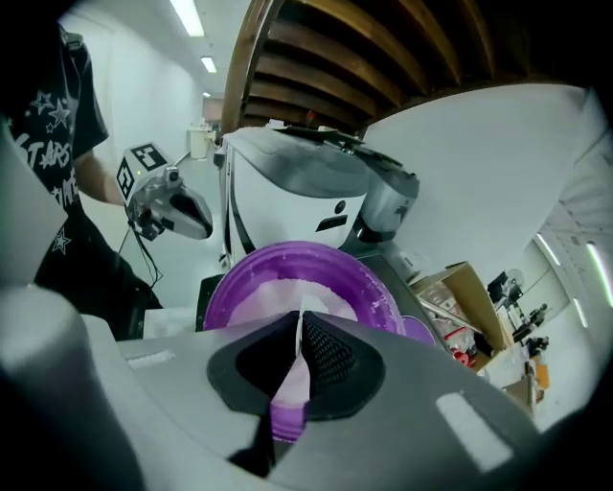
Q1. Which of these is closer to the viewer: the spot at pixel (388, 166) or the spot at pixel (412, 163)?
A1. spot at pixel (388, 166)

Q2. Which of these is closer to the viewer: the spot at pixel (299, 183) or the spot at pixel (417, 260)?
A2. spot at pixel (299, 183)

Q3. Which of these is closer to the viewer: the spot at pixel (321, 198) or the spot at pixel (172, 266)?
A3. spot at pixel (321, 198)

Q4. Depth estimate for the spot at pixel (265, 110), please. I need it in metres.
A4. 1.065

